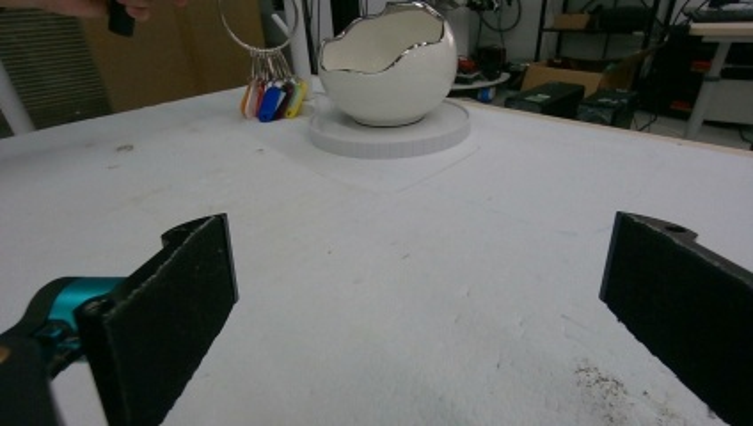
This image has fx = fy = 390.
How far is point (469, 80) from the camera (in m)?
3.052
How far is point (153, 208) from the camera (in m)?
0.286
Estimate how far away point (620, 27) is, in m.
2.573
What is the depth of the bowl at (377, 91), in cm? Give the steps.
Physical size ≈ 12.2 cm
Edge pixels: (332, 100), (452, 34)
Apparent size = √((452 − 332)² + (100 − 34)²) = 137 px
Distance from the camera = focal length × physical size / apparent size = 390 × 12.2 / 137 = 34.7 cm
